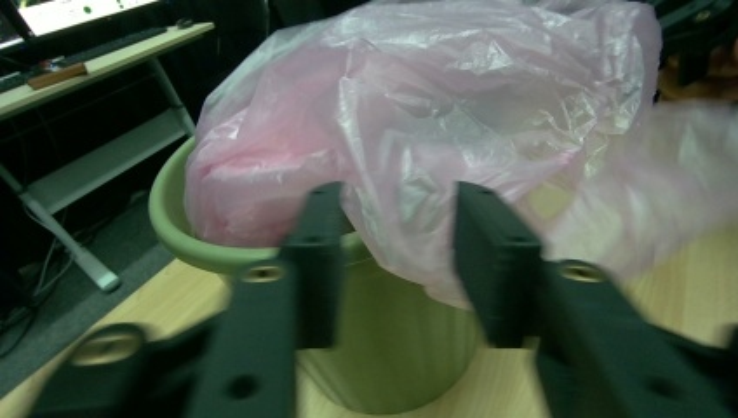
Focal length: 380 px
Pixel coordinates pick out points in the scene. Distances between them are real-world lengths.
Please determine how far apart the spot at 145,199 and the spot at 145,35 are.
My estimate is 0.828m.
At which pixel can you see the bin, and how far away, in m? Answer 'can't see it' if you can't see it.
383,347, 0.217m
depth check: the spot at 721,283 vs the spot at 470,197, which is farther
the spot at 721,283
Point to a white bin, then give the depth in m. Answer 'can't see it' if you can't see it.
can't see it
